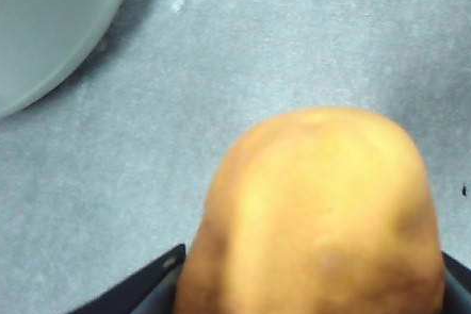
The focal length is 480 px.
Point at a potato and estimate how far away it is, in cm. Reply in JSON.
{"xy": [311, 251], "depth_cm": 8.6}
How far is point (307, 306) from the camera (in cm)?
8.4
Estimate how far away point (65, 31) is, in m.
0.251
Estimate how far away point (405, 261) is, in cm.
9.3
